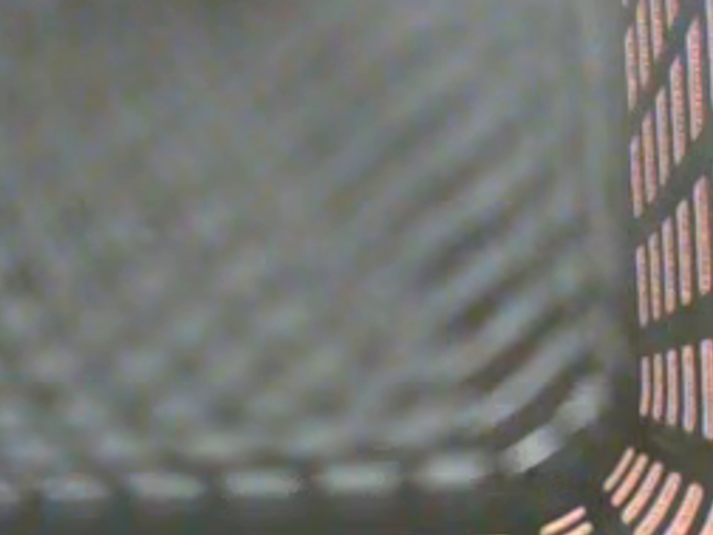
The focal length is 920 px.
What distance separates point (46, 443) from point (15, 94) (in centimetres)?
13.6

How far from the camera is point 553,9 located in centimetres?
32.9

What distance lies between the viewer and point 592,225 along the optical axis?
318 millimetres

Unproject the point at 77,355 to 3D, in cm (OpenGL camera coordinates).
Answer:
(-10.5, -3.4, -35.9)

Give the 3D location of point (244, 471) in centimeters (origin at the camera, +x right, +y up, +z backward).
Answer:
(-4.0, -7.5, -33.8)

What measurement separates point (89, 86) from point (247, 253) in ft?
0.303

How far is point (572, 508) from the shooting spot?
12.04 inches

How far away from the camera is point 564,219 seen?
1.050 ft

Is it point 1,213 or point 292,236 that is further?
point 1,213

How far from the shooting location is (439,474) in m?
0.321

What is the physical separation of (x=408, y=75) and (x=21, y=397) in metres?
0.192

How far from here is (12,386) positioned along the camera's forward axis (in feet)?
1.195

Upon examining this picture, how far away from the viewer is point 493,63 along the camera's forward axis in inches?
13.09

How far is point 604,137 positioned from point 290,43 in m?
0.121

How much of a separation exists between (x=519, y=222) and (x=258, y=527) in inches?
5.74

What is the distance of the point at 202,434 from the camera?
34.3 centimetres

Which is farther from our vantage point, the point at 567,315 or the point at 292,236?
the point at 292,236

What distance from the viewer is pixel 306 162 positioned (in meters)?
0.346

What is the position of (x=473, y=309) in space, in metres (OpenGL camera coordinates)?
(0.042, -0.015, -0.325)

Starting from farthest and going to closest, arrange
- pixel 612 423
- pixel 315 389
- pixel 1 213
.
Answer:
1. pixel 1 213
2. pixel 315 389
3. pixel 612 423

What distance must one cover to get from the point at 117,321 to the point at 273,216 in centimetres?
7.2

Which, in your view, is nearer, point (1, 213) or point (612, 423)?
point (612, 423)

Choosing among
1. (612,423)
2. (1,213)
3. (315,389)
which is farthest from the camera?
(1,213)
